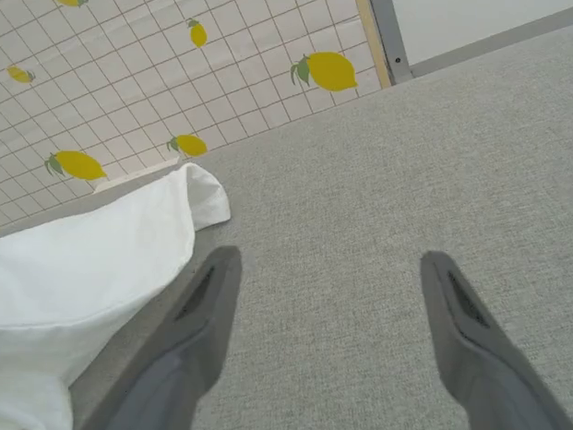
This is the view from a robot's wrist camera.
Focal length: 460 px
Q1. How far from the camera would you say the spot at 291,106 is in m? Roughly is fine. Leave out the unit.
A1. 0.92

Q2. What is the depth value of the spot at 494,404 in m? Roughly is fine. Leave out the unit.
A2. 0.07

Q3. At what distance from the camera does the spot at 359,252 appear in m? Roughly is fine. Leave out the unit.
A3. 0.24

